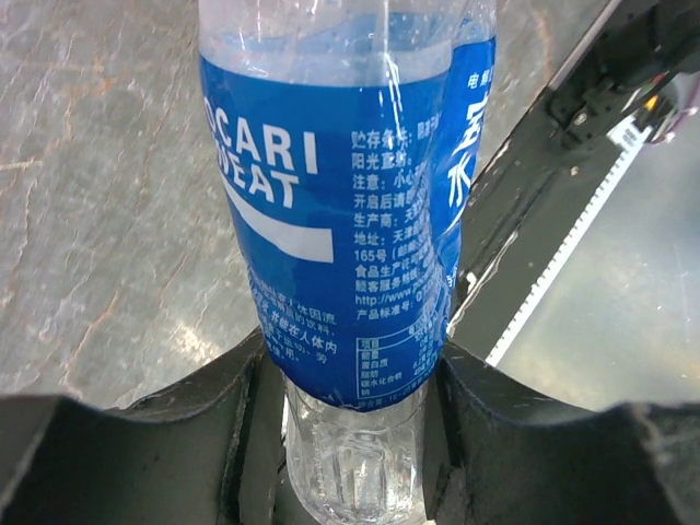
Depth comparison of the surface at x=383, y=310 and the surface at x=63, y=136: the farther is the surface at x=63, y=136.
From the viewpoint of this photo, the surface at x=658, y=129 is 0.477 meters away.
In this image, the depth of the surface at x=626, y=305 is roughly 0.462 meters.
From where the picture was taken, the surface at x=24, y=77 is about 0.328 meters away.
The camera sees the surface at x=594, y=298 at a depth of 0.452 meters.
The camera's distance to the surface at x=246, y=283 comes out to 0.368 meters.
